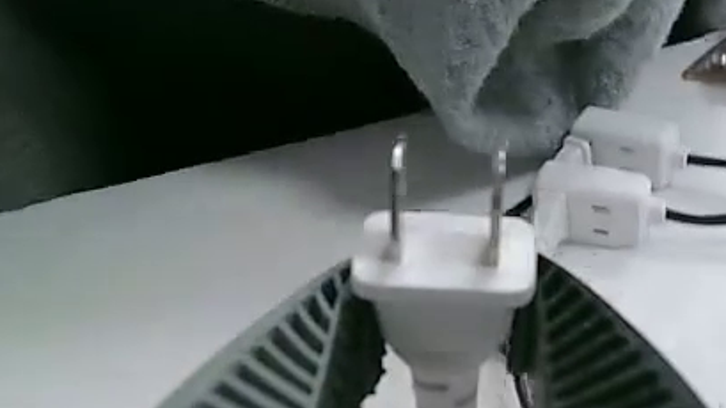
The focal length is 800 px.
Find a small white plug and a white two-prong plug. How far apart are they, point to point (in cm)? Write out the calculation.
Small white plug: at (632, 142), depth ≈ 36.5 cm
White two-prong plug: at (446, 279), depth ≈ 11.5 cm
Gap across the image ≈ 9.0 cm
Depth gap = 36.5 − 11.5 = 25.0 cm
Distance = √(gap across the image² + depth gap²) = √(9.0² + 25.0²) = 26.6 cm
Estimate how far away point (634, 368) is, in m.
0.100
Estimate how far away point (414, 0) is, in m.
0.360
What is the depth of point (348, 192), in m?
0.407
